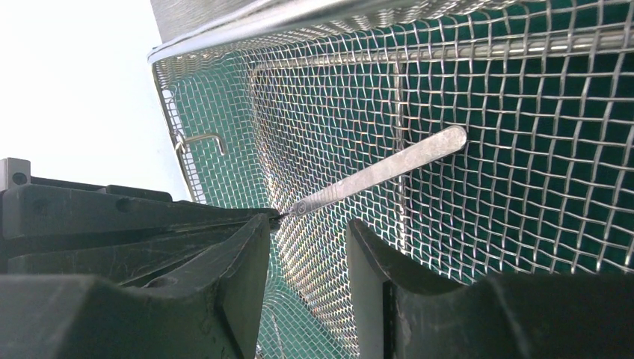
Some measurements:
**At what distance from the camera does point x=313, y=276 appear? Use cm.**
About 27 cm.

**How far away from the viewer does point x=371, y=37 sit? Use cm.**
About 13 cm.

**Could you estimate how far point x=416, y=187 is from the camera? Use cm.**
About 14 cm.

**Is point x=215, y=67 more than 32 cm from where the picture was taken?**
No.

